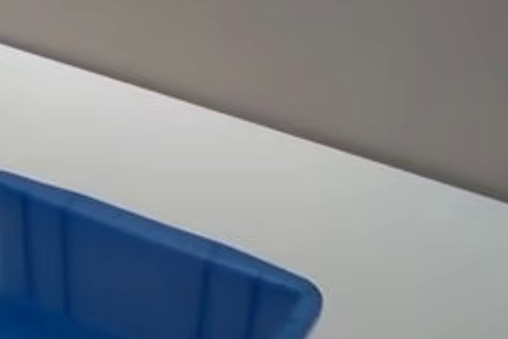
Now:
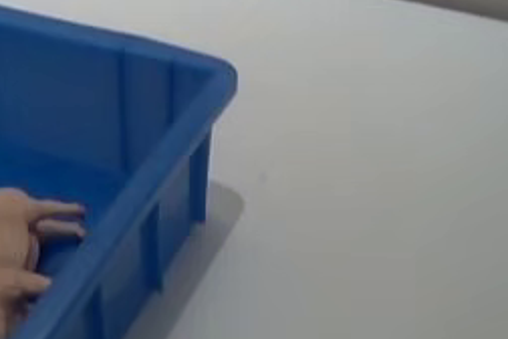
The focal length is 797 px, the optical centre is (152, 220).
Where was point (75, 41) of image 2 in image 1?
[163, 244]
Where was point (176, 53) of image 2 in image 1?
[263, 268]
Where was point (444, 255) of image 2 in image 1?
out of view
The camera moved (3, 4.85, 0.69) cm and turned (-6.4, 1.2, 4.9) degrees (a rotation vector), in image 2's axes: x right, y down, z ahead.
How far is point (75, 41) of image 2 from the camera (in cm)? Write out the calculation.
In image 1: (163, 244)
Lens distortion: small
Corrected for the turn = (163, 244) rotated by (6.4, -1.2, -4.9) degrees = (145, 155)
Parallax in y = 155 - 41 = 114 px
Pixels from centre = 155 - 220 = -65 px
Depth = (focal length * move down - pixels from centre * move ahead) / parallax = (797 * 4.85 - (-65) * 0.69) / 114 = (3865.45 - (-44.85)) / 114 = 3910.3 / 114 = 34.3 cm
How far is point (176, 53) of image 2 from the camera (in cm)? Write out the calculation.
In image 1: (263, 268)
Lens distortion: small
Corrected for the turn = (263, 268) rotated by (6.4, -1.2, -4.9) degrees = (246, 170)
Parallax in y = 170 - 53 = 117 px
Pixels from centre = 170 - 220 = -50 px
Depth = (focal length * move down - pixels from centre * move ahead) / parallax = (797 * 4.85 - (-50) * 0.69) / 117 = (3865.45 - (-34.5)) / 117 = 3899.95 / 117 = 33.3 cm
